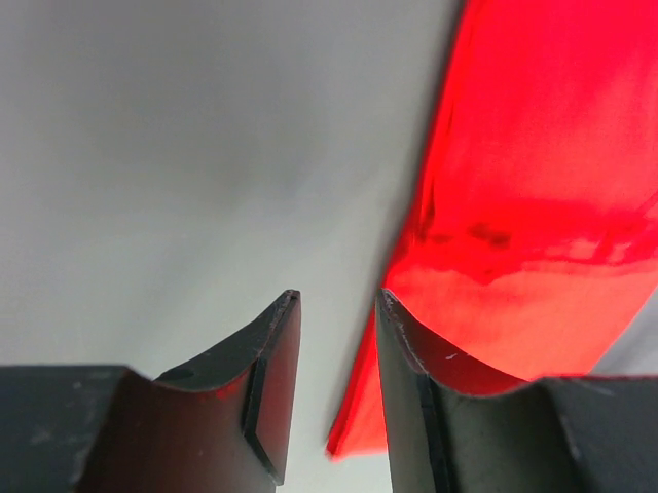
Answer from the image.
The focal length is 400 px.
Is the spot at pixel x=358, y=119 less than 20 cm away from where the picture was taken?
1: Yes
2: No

1

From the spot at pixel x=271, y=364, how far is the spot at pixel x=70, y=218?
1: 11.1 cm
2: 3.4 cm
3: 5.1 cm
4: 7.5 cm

1

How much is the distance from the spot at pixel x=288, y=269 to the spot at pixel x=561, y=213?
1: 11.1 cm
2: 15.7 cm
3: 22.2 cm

2

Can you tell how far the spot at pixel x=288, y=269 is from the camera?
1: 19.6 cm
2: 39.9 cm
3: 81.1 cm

1

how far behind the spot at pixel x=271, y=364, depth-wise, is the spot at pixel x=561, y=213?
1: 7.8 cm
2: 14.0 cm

2

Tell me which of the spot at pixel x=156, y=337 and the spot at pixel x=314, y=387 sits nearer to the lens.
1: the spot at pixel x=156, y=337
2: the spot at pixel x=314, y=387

1

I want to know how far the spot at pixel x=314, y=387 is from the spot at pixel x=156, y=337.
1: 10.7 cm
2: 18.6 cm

1

